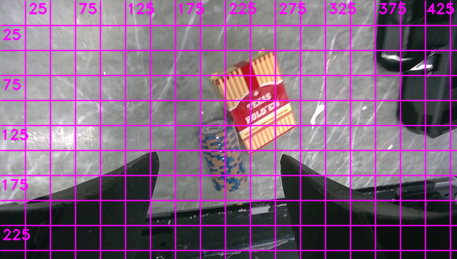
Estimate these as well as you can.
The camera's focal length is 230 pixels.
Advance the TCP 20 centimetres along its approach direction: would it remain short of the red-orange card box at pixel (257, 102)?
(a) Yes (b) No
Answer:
b
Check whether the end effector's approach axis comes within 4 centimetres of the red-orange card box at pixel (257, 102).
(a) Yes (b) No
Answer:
b
